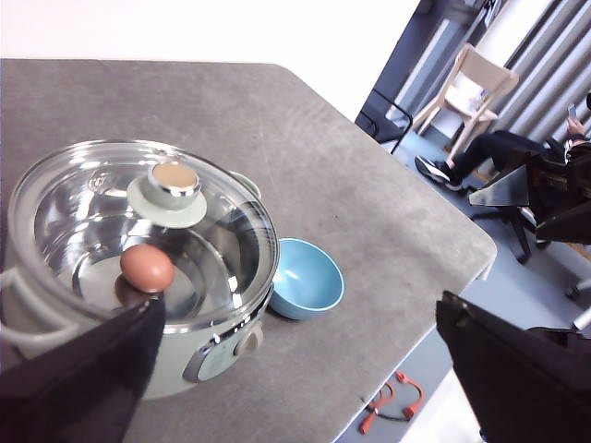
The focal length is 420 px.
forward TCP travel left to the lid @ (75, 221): 10.7 in.
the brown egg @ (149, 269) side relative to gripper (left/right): Left.
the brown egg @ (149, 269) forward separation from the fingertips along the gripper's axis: 10.1 in.
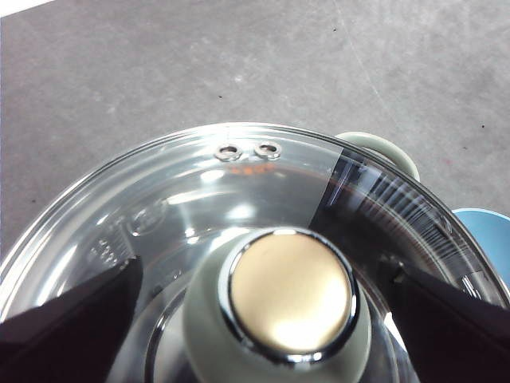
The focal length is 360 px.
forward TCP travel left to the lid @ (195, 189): 3.5 in.
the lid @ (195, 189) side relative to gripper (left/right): Left.
